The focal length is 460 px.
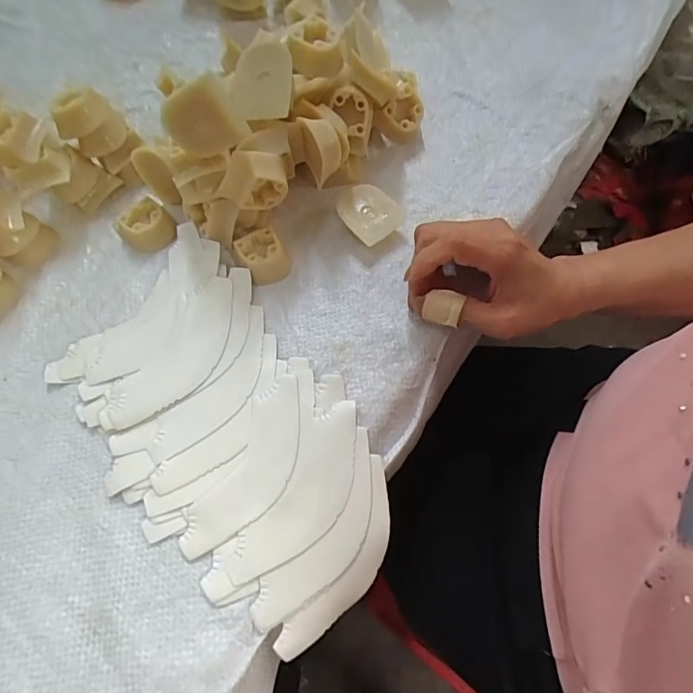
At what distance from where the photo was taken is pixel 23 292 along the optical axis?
13.28 inches

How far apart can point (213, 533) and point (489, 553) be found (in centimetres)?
26.3

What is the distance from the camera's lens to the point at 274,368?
0.31 meters

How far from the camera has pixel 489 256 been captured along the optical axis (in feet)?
0.89

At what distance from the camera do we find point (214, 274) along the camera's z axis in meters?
0.33

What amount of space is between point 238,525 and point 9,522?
138 mm

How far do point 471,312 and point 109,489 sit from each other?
0.817ft

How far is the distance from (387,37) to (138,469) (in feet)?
1.39

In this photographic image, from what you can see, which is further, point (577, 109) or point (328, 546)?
point (577, 109)

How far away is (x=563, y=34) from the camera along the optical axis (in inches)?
17.12

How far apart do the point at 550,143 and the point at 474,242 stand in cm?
17.8

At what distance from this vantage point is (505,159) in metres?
0.37

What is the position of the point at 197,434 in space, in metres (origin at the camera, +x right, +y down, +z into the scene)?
(-0.092, 0.055, 0.287)

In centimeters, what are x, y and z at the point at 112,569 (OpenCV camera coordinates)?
(-13.4, 12.8, 26.4)

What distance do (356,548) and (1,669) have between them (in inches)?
7.76

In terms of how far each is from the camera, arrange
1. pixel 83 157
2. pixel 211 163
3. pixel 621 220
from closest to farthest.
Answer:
1. pixel 211 163
2. pixel 83 157
3. pixel 621 220

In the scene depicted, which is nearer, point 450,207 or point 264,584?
point 264,584

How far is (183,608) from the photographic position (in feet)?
0.83

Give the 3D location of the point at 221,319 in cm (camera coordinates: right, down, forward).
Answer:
(-8.5, -1.8, 31.3)

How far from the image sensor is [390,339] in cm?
31.4

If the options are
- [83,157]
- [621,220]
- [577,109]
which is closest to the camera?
[83,157]

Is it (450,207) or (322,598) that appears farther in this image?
(450,207)

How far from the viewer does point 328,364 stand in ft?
1.01
